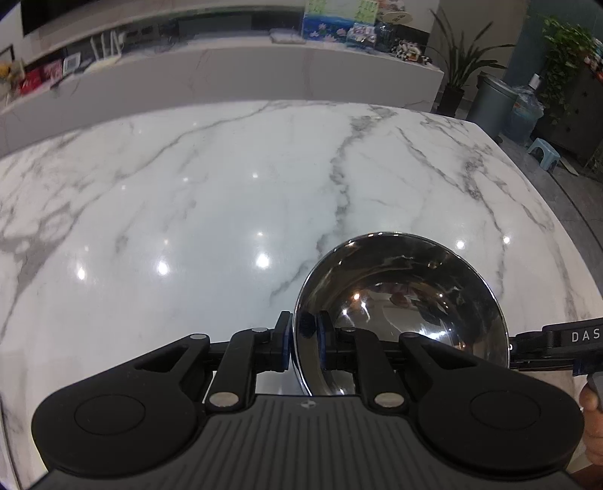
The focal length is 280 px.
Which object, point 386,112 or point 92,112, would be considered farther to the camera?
point 92,112

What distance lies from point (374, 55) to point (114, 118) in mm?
1330

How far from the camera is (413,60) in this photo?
3.872 ft

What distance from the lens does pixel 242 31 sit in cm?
114.1

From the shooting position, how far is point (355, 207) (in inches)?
11.12

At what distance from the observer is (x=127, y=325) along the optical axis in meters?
0.179

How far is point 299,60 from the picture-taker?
1083 mm

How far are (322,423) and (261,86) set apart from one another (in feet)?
4.567

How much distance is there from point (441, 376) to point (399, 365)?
2.5 centimetres

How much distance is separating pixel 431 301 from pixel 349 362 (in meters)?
0.110

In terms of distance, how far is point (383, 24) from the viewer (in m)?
1.104

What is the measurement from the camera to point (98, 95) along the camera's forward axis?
0.932 m

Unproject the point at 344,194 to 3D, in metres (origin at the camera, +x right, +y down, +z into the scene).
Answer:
(0.039, -0.061, 0.291)

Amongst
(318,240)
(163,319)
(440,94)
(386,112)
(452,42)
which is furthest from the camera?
(440,94)

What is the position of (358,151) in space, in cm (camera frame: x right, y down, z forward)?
(6.7, -13.1, 34.7)

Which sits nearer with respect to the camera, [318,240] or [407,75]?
[318,240]

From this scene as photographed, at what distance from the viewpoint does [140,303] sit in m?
0.192
